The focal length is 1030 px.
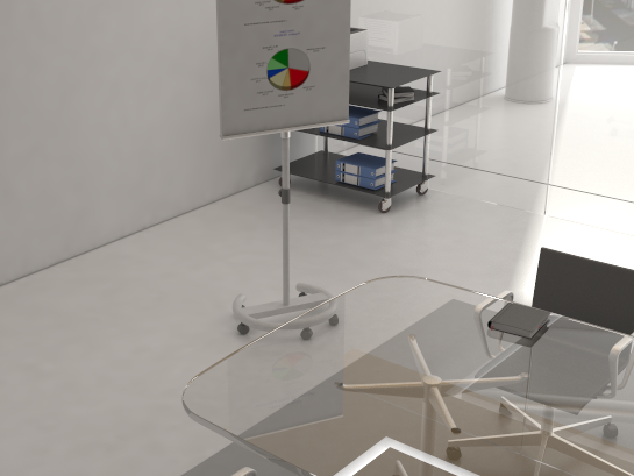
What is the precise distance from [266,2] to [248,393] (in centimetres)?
211

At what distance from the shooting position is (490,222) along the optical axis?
6707 millimetres

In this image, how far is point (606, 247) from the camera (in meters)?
6.34

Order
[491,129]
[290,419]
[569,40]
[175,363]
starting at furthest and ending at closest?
[491,129]
[569,40]
[175,363]
[290,419]

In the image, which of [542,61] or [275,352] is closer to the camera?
[275,352]

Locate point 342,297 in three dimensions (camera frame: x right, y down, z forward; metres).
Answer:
(0.10, 0.23, 3.94)

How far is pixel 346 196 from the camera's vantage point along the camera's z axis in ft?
23.5

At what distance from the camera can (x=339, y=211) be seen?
272 inches

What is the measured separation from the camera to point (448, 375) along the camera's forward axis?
3387 mm

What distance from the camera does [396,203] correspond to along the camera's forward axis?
705 centimetres

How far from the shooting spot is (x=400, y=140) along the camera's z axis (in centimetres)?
683

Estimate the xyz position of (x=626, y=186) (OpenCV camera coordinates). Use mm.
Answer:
(1866, -308, 6439)

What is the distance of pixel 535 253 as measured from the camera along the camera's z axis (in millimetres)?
6243

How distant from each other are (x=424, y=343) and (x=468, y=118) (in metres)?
3.63

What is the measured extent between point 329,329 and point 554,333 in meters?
0.78

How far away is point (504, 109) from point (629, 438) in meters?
4.00

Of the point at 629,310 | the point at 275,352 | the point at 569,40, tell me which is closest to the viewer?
the point at 275,352

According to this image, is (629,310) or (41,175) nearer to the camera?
(629,310)

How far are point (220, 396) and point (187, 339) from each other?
1952mm

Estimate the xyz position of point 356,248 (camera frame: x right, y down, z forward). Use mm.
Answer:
(237, 64, 6296)

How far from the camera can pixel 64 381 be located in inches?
187

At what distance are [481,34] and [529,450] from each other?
13.9 ft
